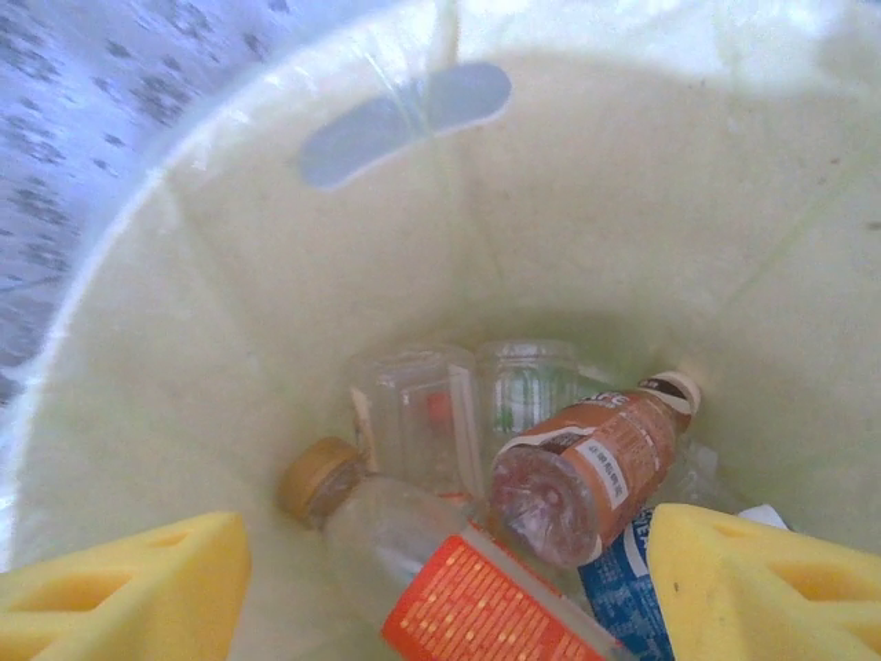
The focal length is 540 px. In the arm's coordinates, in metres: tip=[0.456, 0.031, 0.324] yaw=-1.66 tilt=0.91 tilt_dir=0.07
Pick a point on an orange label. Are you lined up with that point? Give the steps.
Orange label: at (463, 609)
Where the gripper would land if it went straight down: (517, 566)
Error right in the image ≈ -0.020 m
Error up in the image ≈ -0.015 m
Image right, in the arm's axes = (cos(yaw), sin(yaw)) = (cos(-1.66), sin(-1.66)) = (-0.089, -0.996)
Image up, in the arm's axes = (-sin(yaw), cos(yaw)) = (0.996, -0.089)
Move = error right × image right + error up × image up = -0.020 × (-0.089, -0.996) + (-0.015) × (0.996, -0.089) = (-0.013, 0.021) m
Target = tip + move = (0.456, 0.031) + (-0.013, 0.021) = (0.443, 0.052) m
Distance to move = √((-0.013)² + 0.021²) = 0.025 m
Lined up (within 0.02 m)? 0.025 ≥ 0.02, so no
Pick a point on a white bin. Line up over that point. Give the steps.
White bin: at (665, 203)
Where the gripper would land if it went straight down: (517, 566)
Error right in the image ≈ 0.080 m
Error up in the image ≈ 0.144 m
Image right, in the arm's axes = (cos(yaw), sin(yaw)) = (cos(-1.66), sin(-1.66)) = (-0.089, -0.996)
Image up, in the arm's axes = (-sin(yaw), cos(yaw)) = (0.996, -0.089)
Move = error right × image right + error up × image up = 0.080 × (-0.089, -0.996) + 0.144 × (0.996, -0.089) = (0.136, -0.092) m
Target = tip + move = (0.456, 0.031) + (0.136, -0.092) = (0.592, -0.061) m
Distance to move = √(0.136² + (-0.092)²) = 0.164 m
Lined up to begin with (within 0.02 m)? 0.164 ≥ 0.02, so no
